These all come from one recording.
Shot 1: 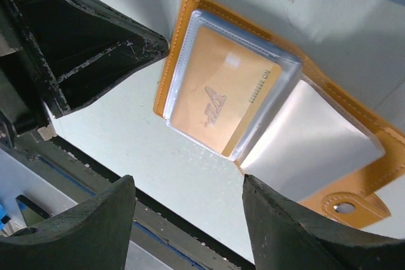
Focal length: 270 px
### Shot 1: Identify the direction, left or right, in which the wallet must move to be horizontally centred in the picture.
left

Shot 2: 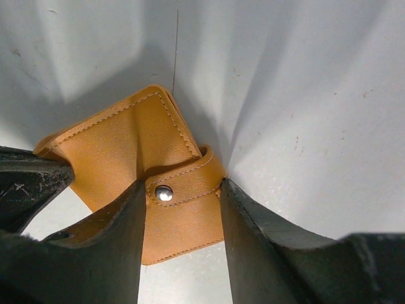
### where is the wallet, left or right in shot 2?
left

